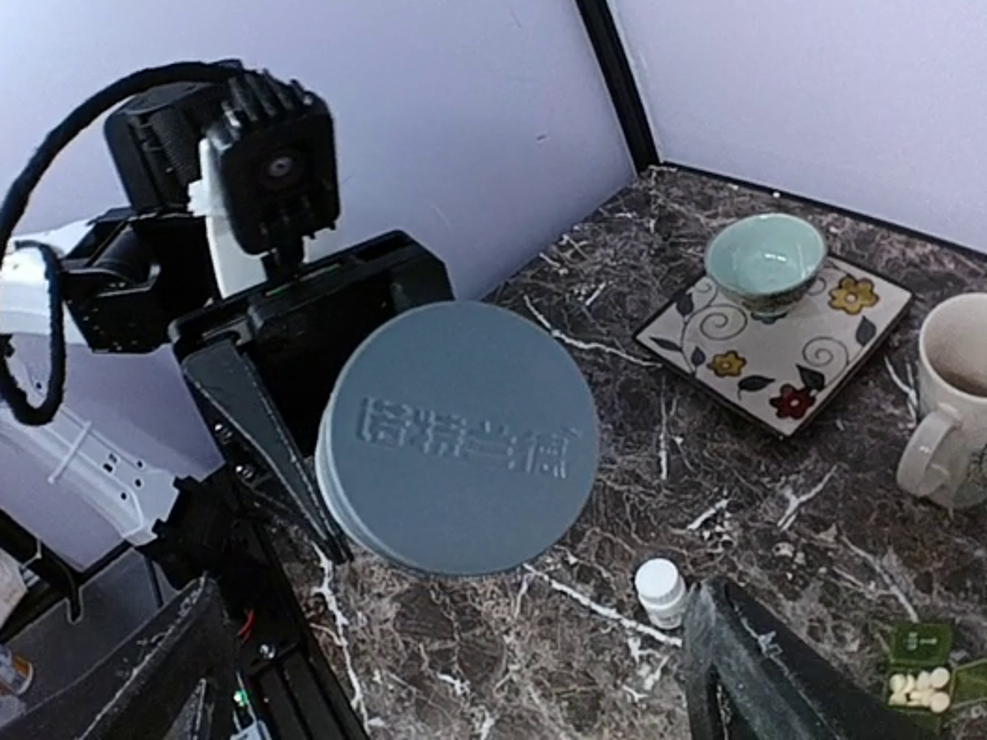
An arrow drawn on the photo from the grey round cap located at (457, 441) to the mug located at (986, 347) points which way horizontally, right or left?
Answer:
right
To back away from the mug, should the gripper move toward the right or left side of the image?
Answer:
left
